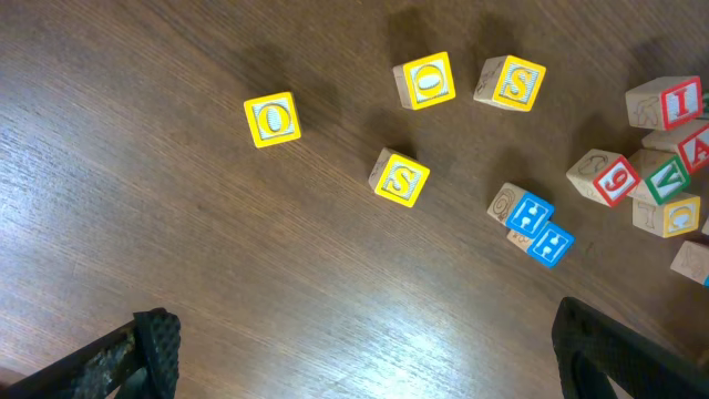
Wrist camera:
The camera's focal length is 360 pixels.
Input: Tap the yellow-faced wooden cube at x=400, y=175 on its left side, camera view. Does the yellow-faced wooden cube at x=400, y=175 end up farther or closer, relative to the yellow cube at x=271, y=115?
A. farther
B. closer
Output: A.
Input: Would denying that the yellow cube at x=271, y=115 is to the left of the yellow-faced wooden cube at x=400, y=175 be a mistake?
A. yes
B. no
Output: A.
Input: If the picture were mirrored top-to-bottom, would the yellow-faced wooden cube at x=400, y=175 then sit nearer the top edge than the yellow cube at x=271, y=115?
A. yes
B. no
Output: A.
